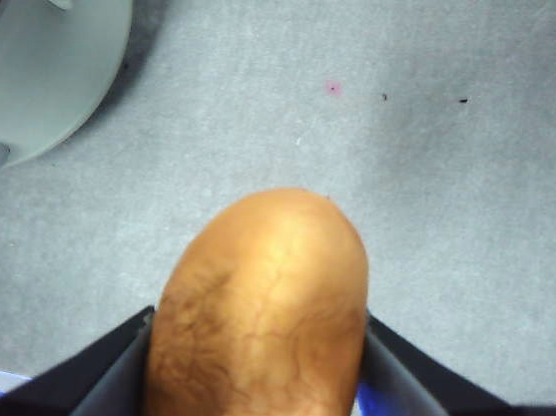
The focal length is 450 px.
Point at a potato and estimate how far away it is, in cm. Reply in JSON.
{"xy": [256, 332], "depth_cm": 8.9}
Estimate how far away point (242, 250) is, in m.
0.097
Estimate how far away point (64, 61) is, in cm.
27.1
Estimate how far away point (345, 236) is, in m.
0.107
